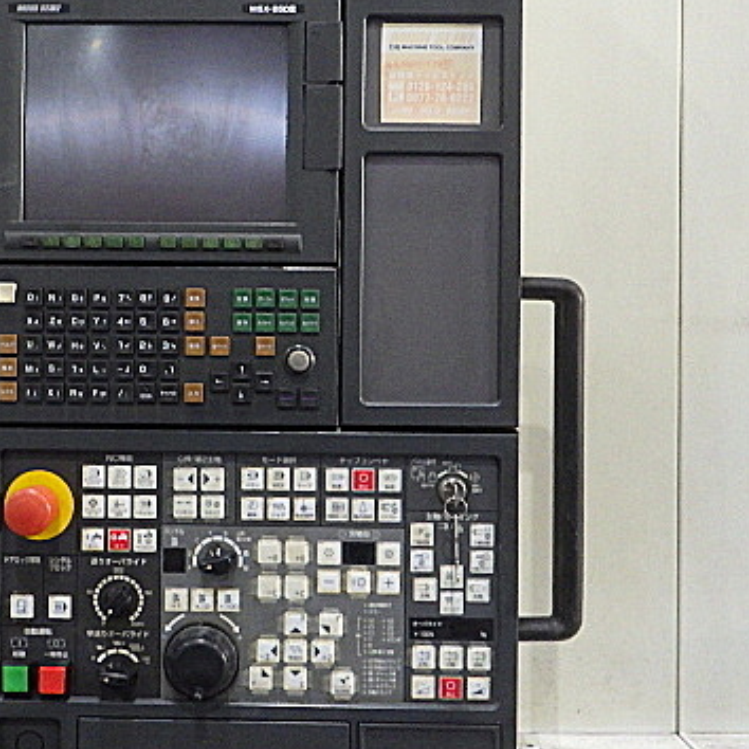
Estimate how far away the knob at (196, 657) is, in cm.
89.9
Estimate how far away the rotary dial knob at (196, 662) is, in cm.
89.9
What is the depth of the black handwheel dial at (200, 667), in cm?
89.9
